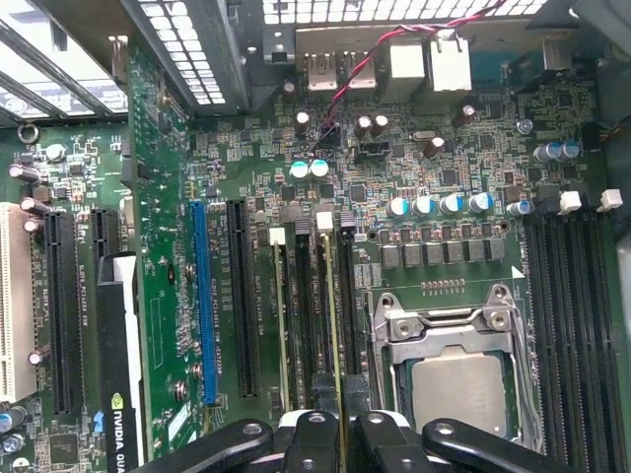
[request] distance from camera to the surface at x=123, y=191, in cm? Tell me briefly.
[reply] Roughly 18.4 cm from the viewpoint.
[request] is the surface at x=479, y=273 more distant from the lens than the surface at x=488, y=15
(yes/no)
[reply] yes
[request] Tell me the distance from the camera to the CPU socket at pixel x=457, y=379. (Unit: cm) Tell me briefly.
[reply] Maybe 18.1 cm.
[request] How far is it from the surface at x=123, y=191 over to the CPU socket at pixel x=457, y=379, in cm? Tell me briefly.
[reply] approx 18.0 cm
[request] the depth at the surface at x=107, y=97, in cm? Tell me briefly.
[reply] The surface at x=107, y=97 sits about 16.8 cm away.
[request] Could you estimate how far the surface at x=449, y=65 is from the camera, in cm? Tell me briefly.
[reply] Close to 16.5 cm.
